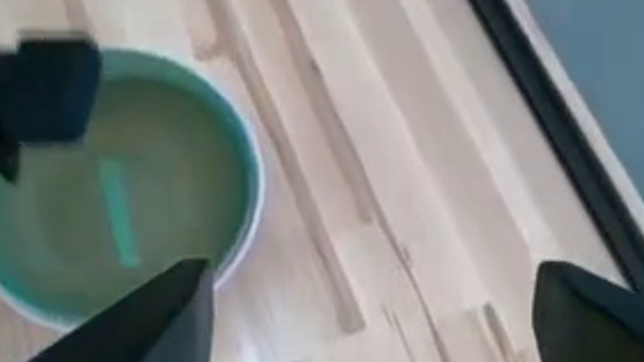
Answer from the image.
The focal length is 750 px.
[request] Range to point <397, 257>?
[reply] 0.536 m
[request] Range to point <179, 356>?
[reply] 0.086 m
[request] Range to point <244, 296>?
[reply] 0.522 m
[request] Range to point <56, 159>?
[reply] 0.476 m
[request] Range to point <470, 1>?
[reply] 0.619 m
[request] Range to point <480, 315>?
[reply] 0.522 m
